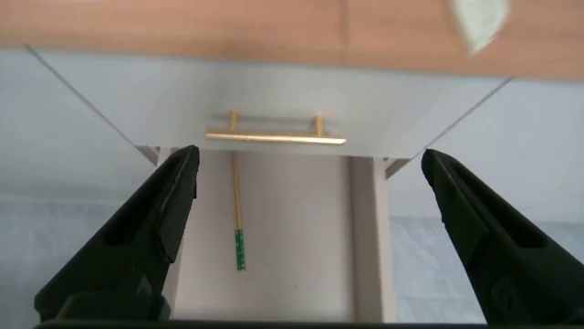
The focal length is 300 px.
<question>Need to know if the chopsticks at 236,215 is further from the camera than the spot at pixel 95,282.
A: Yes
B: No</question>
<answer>A</answer>
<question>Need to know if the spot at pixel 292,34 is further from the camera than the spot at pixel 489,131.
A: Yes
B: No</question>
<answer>B</answer>
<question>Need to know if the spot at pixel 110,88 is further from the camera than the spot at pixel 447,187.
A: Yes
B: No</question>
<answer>A</answer>
